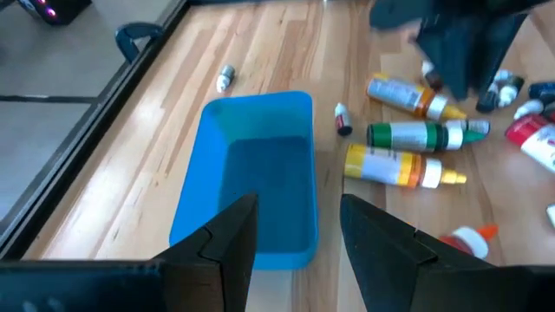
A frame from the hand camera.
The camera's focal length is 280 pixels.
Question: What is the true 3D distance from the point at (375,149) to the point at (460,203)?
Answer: Approximately 10.0 centimetres.

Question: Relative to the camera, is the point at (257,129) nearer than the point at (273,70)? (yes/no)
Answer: Yes.

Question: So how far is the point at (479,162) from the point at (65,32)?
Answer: Approximately 354.0 centimetres.

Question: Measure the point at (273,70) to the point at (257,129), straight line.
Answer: Approximately 14.2 centimetres.

